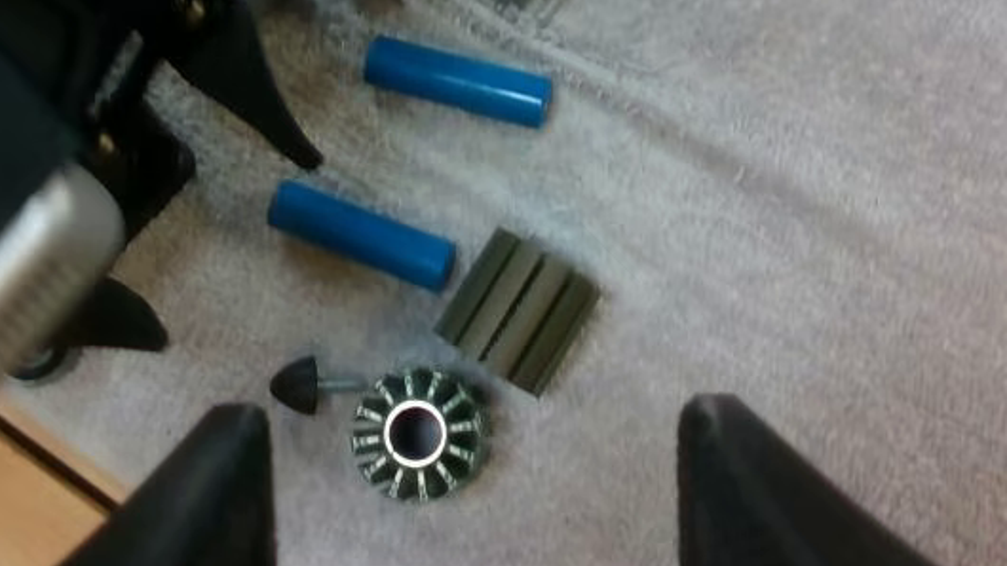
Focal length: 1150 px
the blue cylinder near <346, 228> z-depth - 39.0cm
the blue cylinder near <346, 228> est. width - 1.6cm
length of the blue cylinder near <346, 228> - 6.6cm
